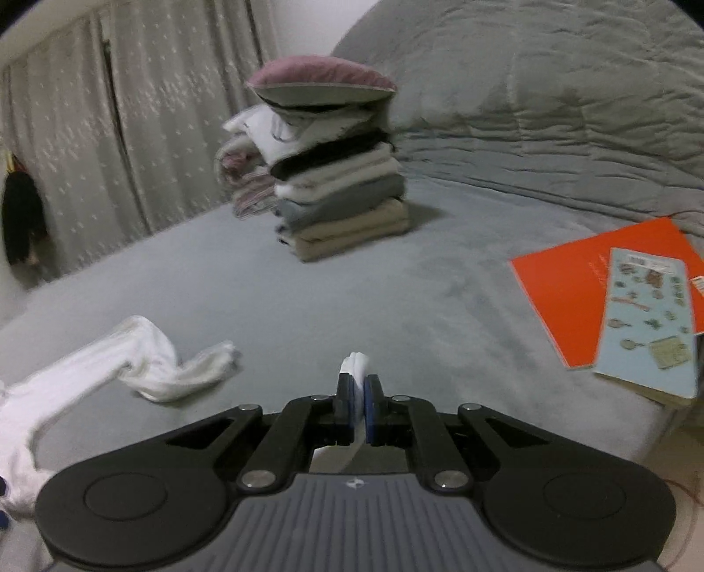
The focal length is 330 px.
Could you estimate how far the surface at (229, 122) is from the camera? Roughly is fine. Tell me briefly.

Relative to the camera, the surface at (229, 122) sits at a depth of 1.19 metres.

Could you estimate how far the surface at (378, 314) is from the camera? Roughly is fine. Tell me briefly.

Relative to the camera, the surface at (378, 314) sits at a depth of 0.30 metres.

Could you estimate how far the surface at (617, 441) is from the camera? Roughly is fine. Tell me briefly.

Relative to the camera, the surface at (617, 441) sits at a depth of 0.13 metres.

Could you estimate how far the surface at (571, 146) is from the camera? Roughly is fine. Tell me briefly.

Relative to the camera, the surface at (571, 146) sits at a depth of 0.37 metres.

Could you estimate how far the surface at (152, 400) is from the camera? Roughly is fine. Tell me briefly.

Relative to the camera, the surface at (152, 400) sits at a depth of 0.26 metres.

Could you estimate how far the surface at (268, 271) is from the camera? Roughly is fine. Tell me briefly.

Relative to the camera, the surface at (268, 271) sits at a depth of 0.49 metres.

